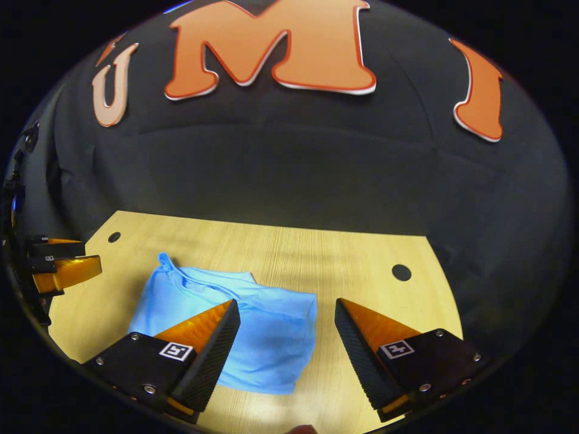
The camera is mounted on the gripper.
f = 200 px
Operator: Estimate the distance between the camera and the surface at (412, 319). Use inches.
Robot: roughly 10.3 inches
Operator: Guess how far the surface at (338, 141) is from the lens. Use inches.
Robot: roughly 11.2 inches
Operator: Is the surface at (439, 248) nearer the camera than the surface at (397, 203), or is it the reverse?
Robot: the surface at (397, 203)
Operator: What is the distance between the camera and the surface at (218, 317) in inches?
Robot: roughly 4.2 inches
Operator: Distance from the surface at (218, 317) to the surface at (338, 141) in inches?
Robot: roughly 12.0 inches
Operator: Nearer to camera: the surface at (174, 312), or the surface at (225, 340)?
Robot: the surface at (225, 340)
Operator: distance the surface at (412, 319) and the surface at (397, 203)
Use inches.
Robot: roughly 10.6 inches
